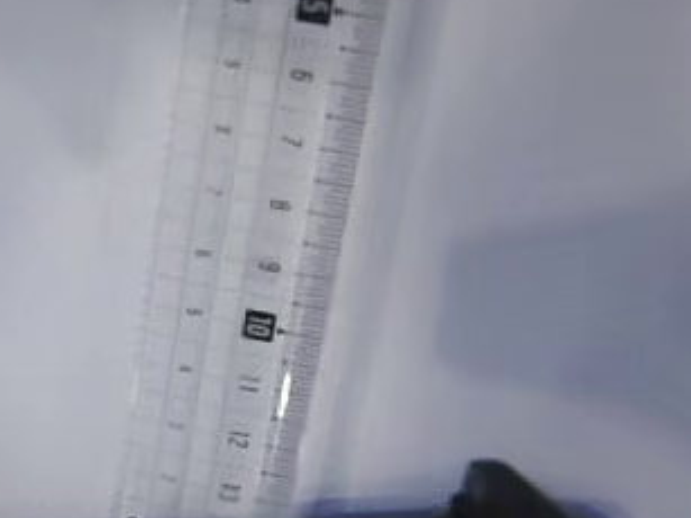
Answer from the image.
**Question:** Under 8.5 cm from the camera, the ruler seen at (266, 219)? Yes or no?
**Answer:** No

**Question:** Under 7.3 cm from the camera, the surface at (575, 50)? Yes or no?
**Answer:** No

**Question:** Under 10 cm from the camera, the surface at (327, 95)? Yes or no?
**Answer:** No

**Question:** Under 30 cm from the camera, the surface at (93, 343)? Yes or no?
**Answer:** Yes

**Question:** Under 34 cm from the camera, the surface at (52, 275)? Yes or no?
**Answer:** Yes

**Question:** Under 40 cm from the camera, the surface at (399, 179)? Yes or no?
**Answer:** Yes

